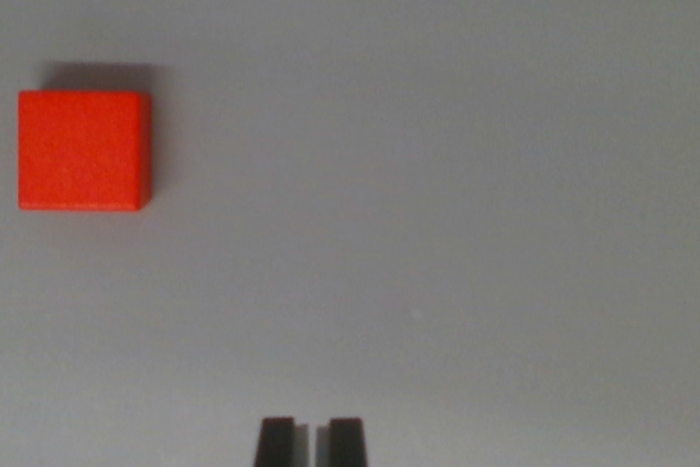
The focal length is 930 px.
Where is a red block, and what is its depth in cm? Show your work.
Pixel: (84, 140)
Edge pixels: (19, 151), (148, 151)
Size in the image = 148 - 19 = 129 px
Actual size ≈ 4.6 cm
Depth = focal length × actual size / size in the image = 930 × 4.6 / 129 = 33.2 cm
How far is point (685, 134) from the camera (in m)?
0.35
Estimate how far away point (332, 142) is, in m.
0.36
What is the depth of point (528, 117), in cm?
35.7
